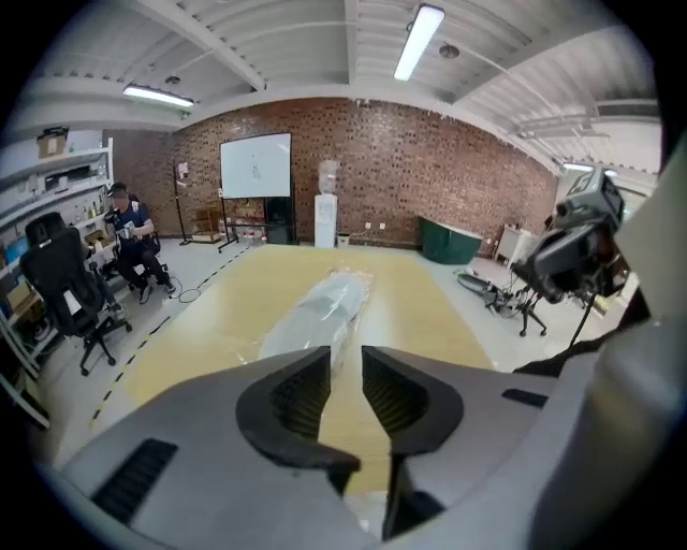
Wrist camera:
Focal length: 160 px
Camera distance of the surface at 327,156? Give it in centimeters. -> 222.9
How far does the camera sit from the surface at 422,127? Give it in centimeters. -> 193.3
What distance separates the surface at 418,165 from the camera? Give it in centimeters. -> 223.2
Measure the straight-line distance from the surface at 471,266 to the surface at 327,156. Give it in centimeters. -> 295.1
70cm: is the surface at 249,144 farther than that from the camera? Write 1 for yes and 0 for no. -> 1
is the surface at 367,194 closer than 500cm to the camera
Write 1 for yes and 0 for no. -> 1
